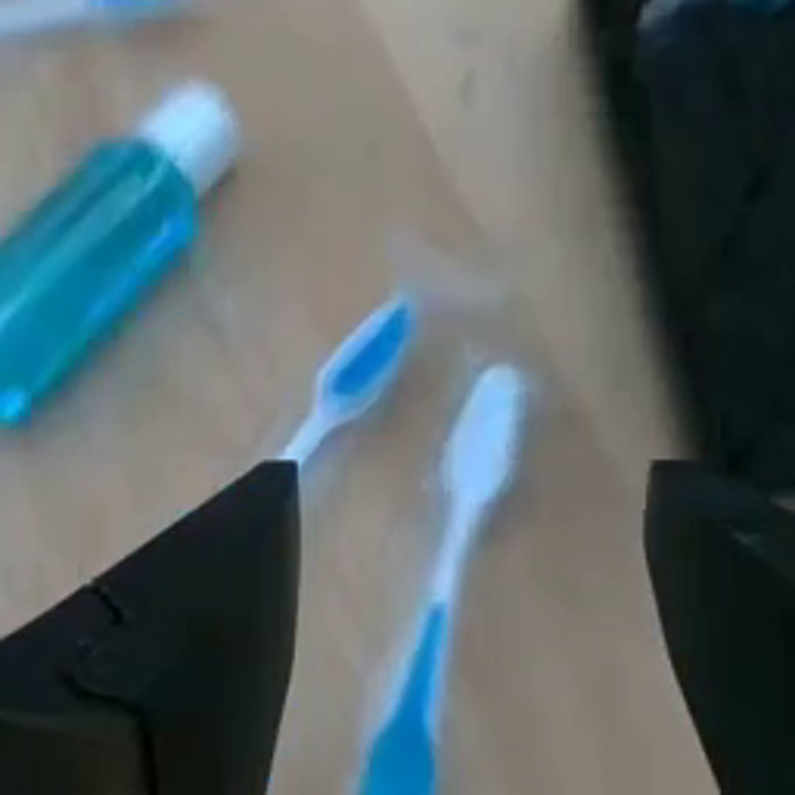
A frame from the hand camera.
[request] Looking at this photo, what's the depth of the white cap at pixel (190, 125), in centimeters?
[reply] 23.7 centimeters
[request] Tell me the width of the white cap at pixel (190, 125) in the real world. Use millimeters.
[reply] 21 millimeters
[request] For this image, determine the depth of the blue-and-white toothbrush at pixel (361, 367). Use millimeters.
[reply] 212 millimeters
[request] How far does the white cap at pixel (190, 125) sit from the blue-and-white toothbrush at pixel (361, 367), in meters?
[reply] 0.074 meters
